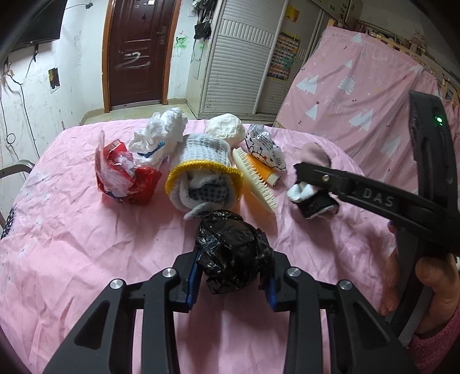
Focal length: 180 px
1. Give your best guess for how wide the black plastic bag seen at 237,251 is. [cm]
My estimate is 3.9 centimeters.
